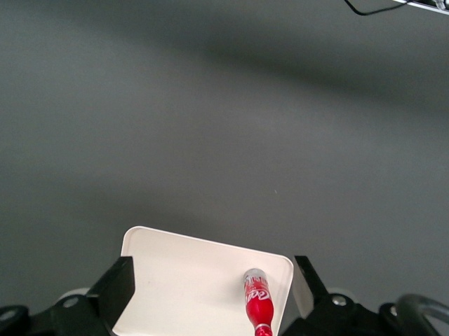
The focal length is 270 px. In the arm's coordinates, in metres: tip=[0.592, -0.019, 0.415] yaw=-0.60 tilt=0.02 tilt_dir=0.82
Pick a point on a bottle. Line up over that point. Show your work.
Bottle: pixel (257, 297)
Spot straight below the gripper: (223, 172)
Gap right in the image ~ 0.058 m
Gap up in the image ~ -0.214 m
Image right, in the arm's axes = (cos(yaw), sin(yaw)) = (cos(-0.60), sin(-0.60)) = (0.825, -0.565)
Image up, in the arm's axes = (-sin(yaw), cos(yaw)) = (0.565, 0.825)
Move = gap right * image right + gap up * image up = 0.058 * (0.825, -0.565) + (-0.214) * (0.565, 0.825) = (-0.073, -0.209) m
Goal = tip + move = (0.592, -0.019) + (-0.073, -0.209) = (0.519, -0.228) m
Length of the move = sqrt((-0.073)**2 + (-0.209)**2) = 0.221 m
Lined up before the move (within 0.02 m)? 0.221 >= 0.02, so no
